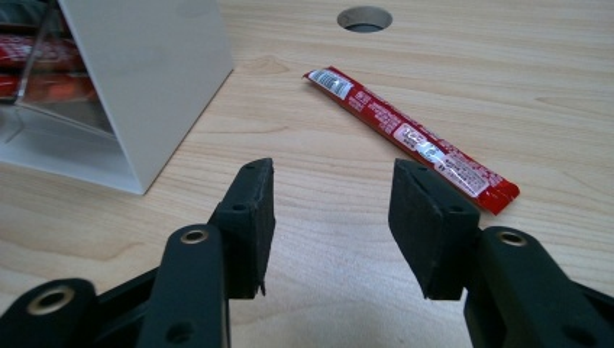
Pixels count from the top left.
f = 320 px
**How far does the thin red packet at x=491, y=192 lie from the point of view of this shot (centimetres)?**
about 15.5 centimetres

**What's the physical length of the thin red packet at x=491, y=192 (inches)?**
about 5.7 inches

